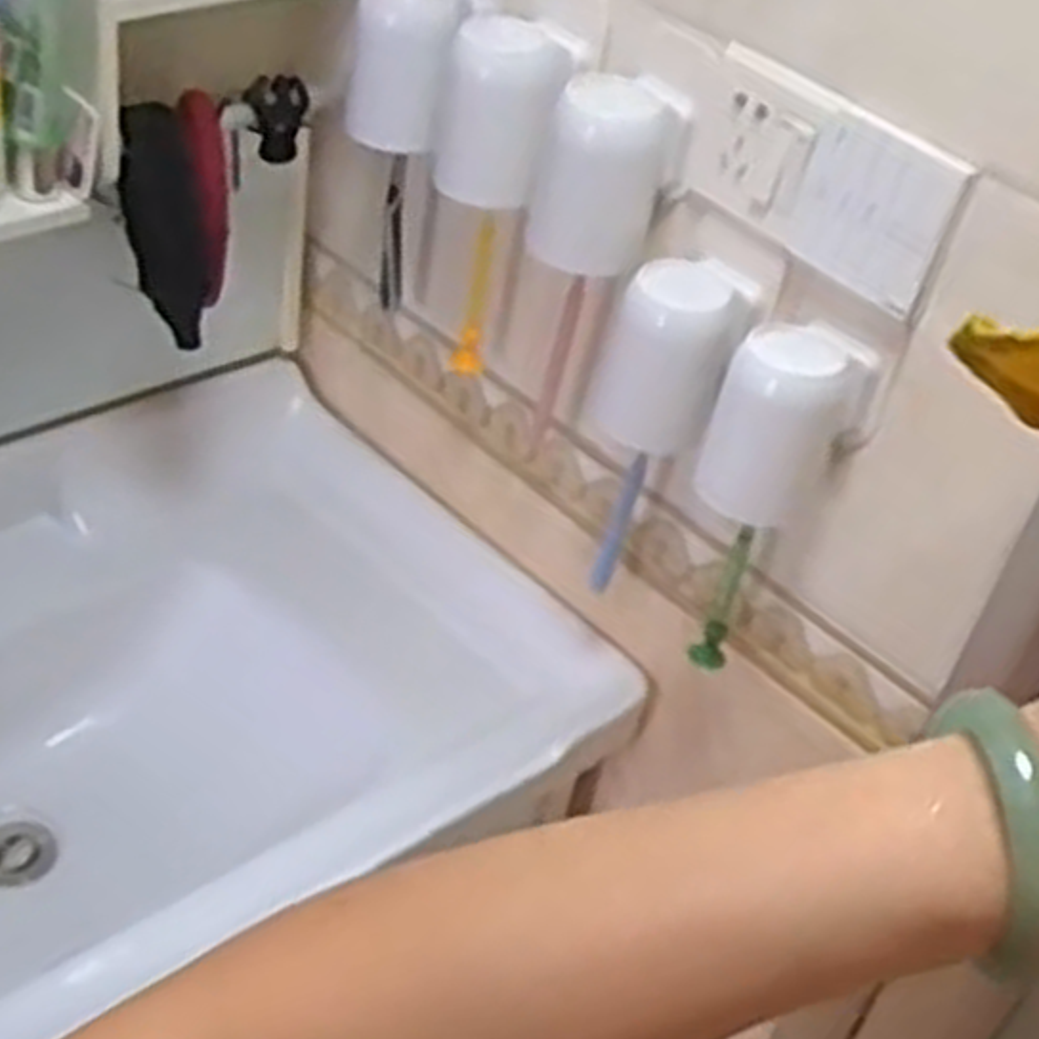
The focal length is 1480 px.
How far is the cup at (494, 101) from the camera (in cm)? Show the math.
Edges: (523, 19), (467, 205)
Physical size ≈ 12.5 cm
Size in pixels = √((523 − 467)² + (205 − 19)²) = 194 px
Distance from the camera = focal length × physical size / size in pixels = 1480 × 12.5 / 194 = 95.4 cm
